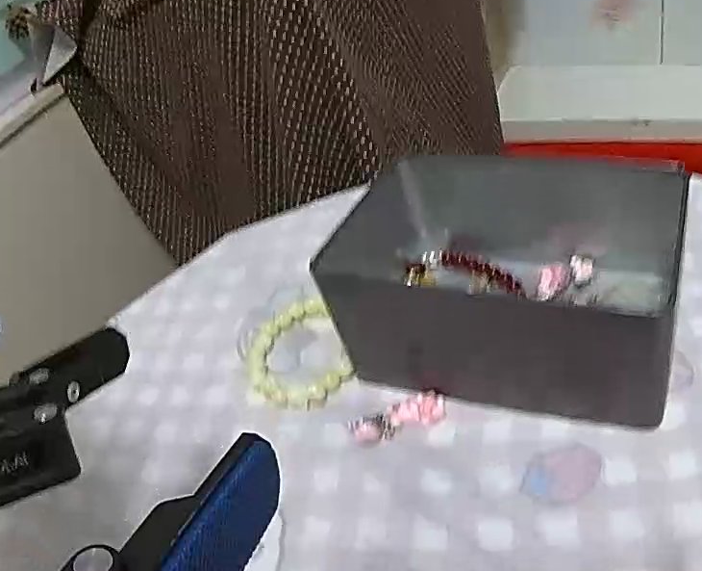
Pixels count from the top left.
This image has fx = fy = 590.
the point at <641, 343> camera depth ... 7 in
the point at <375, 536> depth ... 9 in
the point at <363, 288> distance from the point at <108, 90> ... 30 in
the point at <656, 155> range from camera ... 38 in
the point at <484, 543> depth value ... 8 in
